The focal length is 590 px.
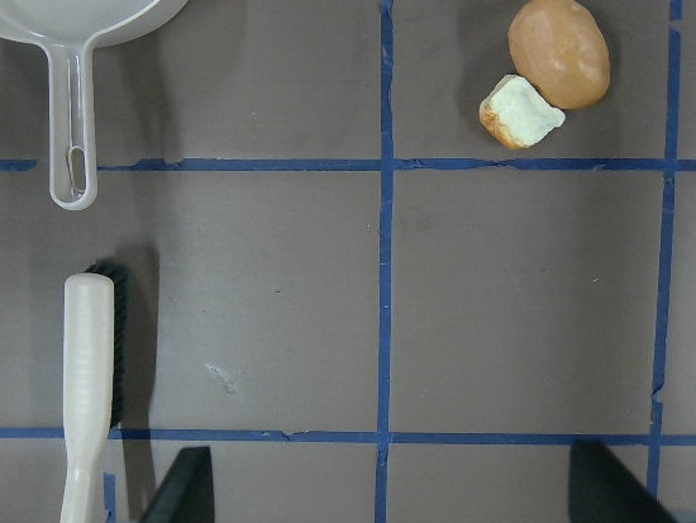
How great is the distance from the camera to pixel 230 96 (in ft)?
1.620

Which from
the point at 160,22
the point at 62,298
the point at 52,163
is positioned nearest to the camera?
the point at 52,163

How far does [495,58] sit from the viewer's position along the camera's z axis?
19.12 inches

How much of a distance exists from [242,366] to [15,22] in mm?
345

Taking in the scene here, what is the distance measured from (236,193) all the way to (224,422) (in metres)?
0.202

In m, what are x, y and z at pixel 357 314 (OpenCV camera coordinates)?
(0.008, 0.046, 0.511)

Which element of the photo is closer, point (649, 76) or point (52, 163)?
point (52, 163)

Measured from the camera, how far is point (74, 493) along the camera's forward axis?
1.535 feet

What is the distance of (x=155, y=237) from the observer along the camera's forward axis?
0.508m

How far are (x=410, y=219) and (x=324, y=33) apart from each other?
0.563 ft

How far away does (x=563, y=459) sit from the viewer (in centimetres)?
52.1

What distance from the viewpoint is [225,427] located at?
0.525 metres

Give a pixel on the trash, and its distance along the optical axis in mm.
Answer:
(558, 51), 435 mm

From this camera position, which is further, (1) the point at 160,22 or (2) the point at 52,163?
(1) the point at 160,22

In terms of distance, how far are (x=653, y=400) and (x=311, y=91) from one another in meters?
0.396

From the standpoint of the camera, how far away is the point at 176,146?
49.9 cm

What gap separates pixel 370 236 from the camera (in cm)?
50.4

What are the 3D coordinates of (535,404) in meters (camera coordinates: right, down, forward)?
(0.163, 0.124, 0.516)
